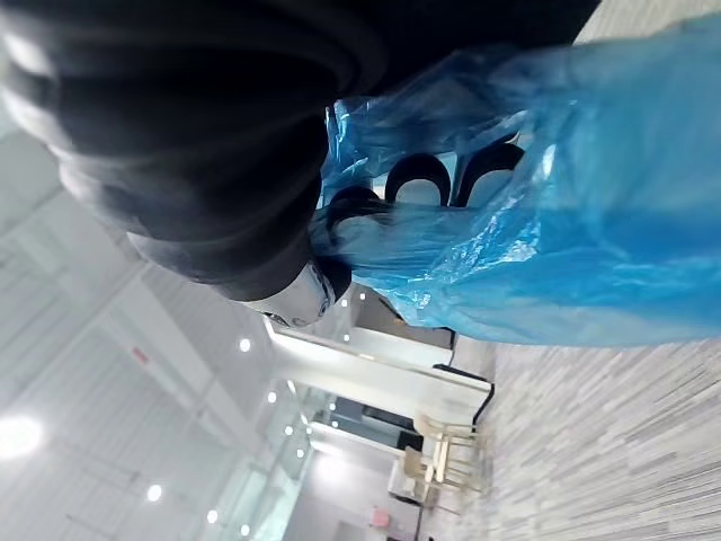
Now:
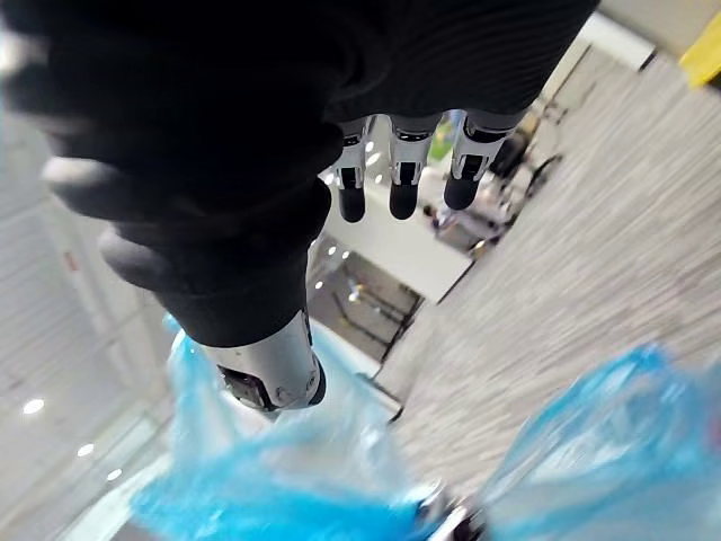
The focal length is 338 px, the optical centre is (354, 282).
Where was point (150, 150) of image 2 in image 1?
on the gripper
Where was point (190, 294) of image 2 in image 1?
on the gripper
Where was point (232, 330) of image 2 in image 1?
on the gripper
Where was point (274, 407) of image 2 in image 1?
moved
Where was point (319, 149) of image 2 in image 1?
on the gripper
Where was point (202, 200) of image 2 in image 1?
on the gripper
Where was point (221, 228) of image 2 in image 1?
on the gripper
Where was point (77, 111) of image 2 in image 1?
on the gripper
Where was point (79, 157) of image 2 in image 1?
on the gripper
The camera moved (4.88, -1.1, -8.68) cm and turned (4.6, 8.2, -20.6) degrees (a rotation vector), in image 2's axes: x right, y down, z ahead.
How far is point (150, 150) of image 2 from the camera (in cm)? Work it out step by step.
In image 1: it moves with the camera, so can't triangulate
Depth by eye: about 5.5 cm
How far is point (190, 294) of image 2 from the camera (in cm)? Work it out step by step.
In image 1: it moves with the camera, so can't triangulate
Depth by eye: about 8.7 cm
